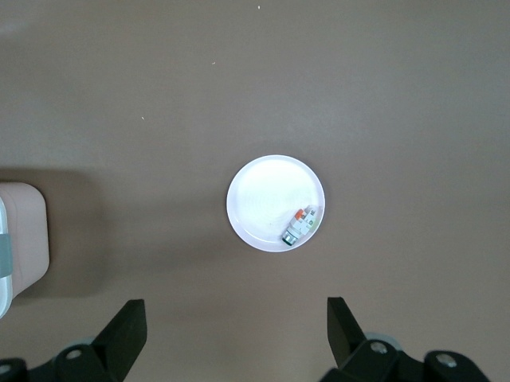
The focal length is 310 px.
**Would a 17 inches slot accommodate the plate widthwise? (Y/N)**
Y.

